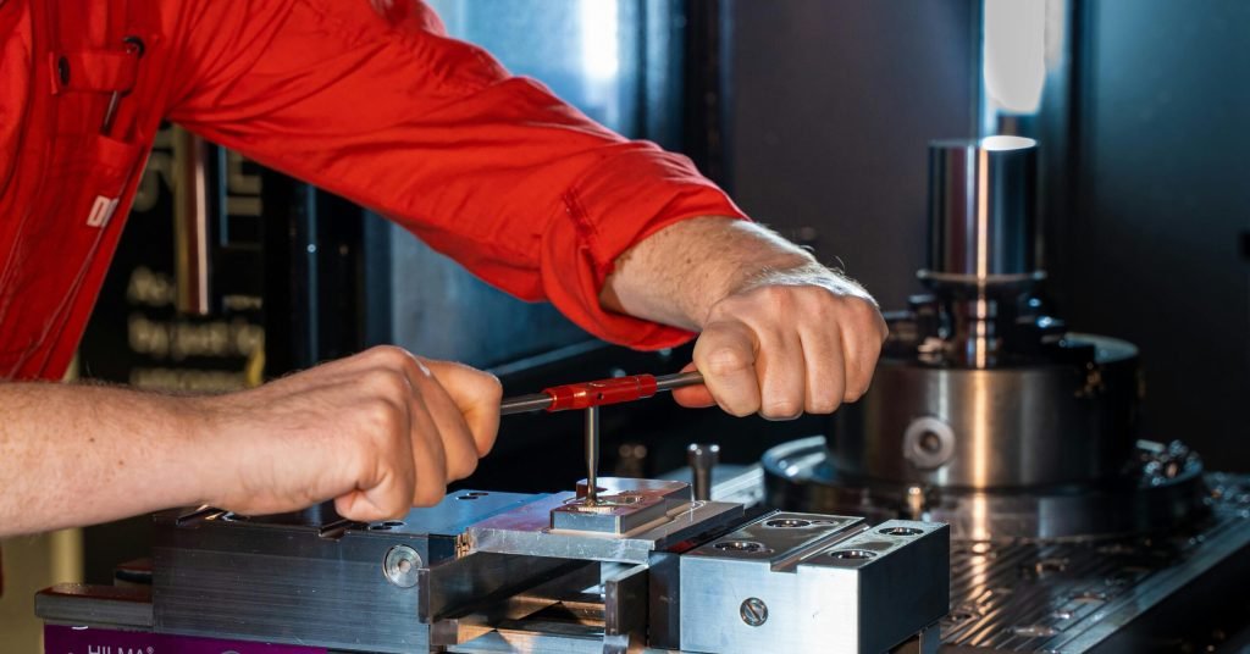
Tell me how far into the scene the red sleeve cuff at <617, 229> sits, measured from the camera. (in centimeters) ~173.4cm
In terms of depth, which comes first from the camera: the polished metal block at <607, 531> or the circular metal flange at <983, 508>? the polished metal block
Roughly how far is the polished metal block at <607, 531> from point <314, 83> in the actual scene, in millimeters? ~572mm
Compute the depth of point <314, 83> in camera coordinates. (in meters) ~1.808m
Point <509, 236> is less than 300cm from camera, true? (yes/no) yes
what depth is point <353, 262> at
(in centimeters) ~210.7cm
